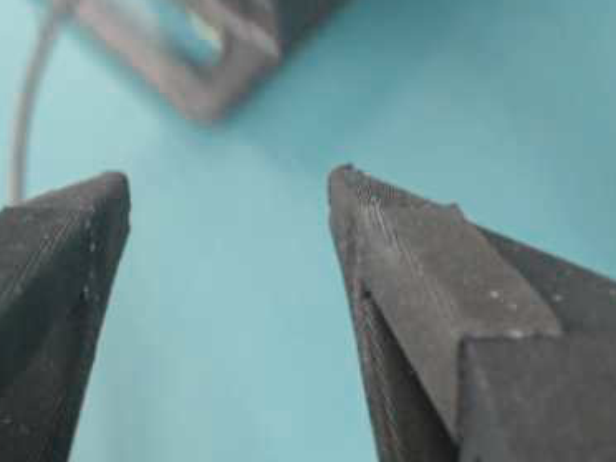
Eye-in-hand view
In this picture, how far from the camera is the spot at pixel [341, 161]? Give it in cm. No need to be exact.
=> The spot at pixel [341, 161] sits about 30 centimetres away.
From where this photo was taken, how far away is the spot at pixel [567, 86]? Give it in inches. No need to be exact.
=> 12 inches, roughly.
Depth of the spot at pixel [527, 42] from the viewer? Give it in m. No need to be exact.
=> Looks like 0.31 metres.
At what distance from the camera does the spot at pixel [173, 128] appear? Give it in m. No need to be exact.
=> Roughly 0.31 metres from the viewpoint.
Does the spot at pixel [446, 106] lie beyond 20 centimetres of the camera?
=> Yes.
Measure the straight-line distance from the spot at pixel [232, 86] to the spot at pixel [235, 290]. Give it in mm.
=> Around 58 millimetres, point to point.
